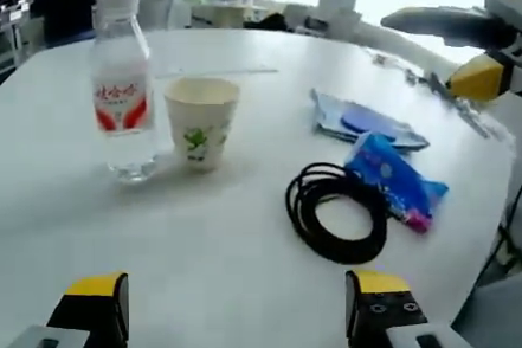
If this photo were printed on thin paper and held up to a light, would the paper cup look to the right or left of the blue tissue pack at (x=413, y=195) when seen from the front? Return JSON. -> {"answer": "left"}
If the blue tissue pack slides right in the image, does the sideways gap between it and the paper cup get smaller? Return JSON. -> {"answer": "no"}
